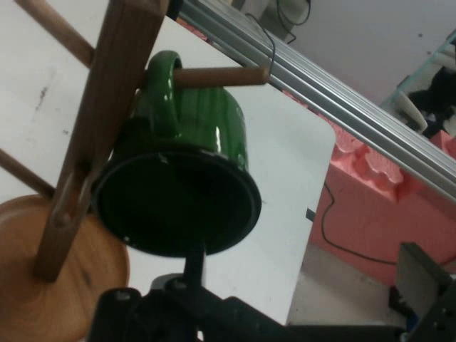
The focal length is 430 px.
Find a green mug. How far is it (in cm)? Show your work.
Pixel: (174, 189)
Edge pixels: (153, 253), (225, 90)
Size in the image = √((225 - 153)² + (253 - 90)²) = 178 px
Real size ≈ 10.6 cm
Distance from the camera = focal length × real size / size in the image = 430 × 10.6 / 178 = 25.6 cm
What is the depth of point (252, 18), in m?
0.926
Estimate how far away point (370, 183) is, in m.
1.108
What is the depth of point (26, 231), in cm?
41.9
